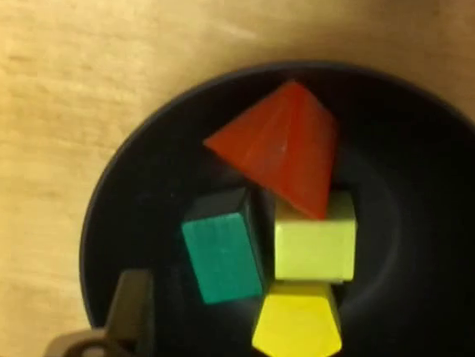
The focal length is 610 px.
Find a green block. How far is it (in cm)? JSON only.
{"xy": [222, 255], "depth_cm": 25.7}
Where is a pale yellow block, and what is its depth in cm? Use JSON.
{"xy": [315, 246], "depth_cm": 25.8}
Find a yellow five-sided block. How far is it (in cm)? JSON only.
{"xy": [299, 327], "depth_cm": 26.2}
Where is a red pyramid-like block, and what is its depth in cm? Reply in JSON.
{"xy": [281, 148], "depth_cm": 23.1}
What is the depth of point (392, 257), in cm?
28.5
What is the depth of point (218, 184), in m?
0.282
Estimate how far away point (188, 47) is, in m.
0.267
